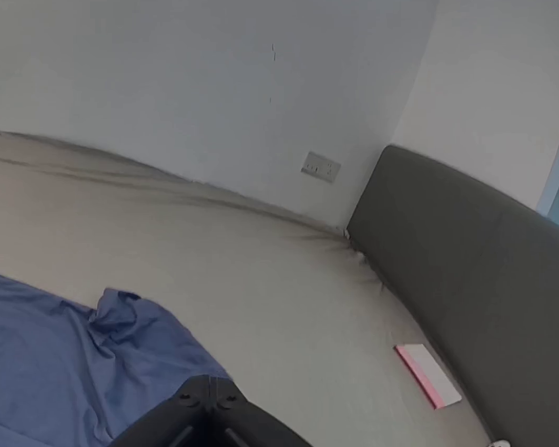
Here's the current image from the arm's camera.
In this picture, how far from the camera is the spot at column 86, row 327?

0.354 m.

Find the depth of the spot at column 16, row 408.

0.198 m.

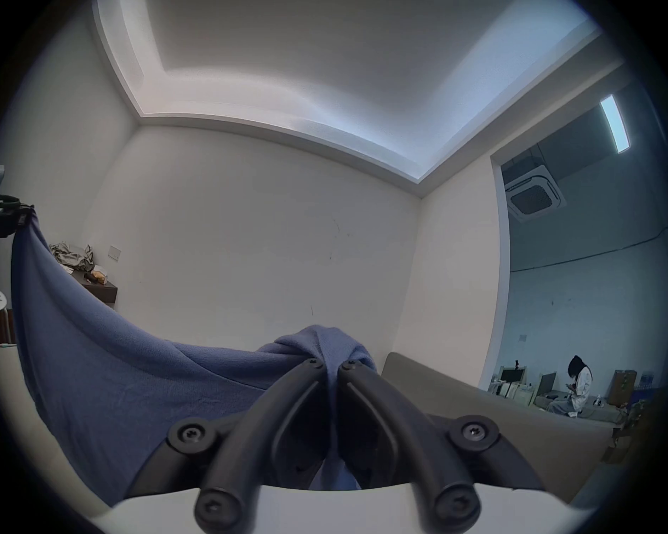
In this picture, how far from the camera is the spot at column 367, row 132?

1.523 m.

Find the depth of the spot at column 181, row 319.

1.134 m.

